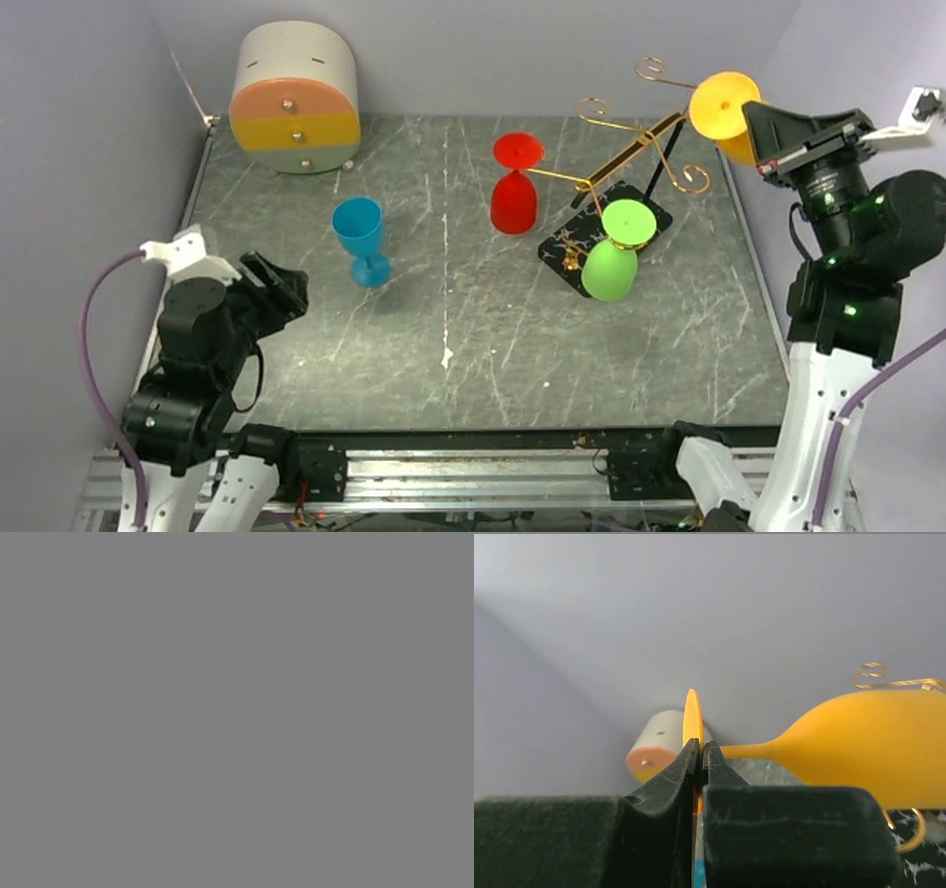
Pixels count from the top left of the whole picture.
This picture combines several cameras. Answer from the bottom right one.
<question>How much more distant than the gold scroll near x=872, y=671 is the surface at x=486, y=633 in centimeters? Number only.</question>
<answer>21.4</answer>
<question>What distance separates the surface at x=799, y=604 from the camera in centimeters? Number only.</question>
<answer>57.5</answer>
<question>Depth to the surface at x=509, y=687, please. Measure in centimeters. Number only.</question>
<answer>85.8</answer>
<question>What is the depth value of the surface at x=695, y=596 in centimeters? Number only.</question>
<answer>63.4</answer>
